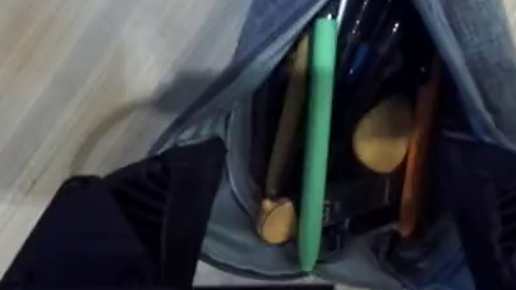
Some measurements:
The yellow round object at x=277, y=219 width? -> 18 millimeters
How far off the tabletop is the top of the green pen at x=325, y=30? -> 53 millimeters
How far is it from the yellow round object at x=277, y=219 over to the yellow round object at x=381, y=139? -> 63 millimeters
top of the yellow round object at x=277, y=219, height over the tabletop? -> 50 millimeters
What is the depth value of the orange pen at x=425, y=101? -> 227 millimeters
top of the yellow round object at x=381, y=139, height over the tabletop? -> 35 millimeters
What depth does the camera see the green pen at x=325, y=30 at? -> 200 millimeters
